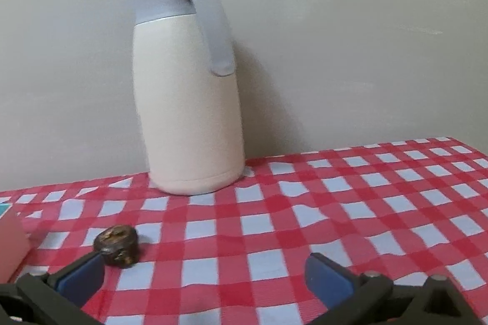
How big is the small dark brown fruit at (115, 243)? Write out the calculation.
True span ≈ 3.7 cm
Endpoints: (115, 225), (117, 266)
Span in the image = sqrt((117 - 115)^2 + (266 - 225)^2) = 41 px
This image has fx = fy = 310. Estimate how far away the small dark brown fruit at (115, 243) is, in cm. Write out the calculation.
Depth = focal length * true span / span in the image = 310 * 3.7 / 41 = 28.0 cm
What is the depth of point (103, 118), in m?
0.475
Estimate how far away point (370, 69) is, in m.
0.445
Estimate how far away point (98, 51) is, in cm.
43.1
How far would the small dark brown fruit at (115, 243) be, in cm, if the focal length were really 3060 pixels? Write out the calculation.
Depth = focal length * true span / span in the image = 3060 * 3.7 / 41 = 276.1 cm
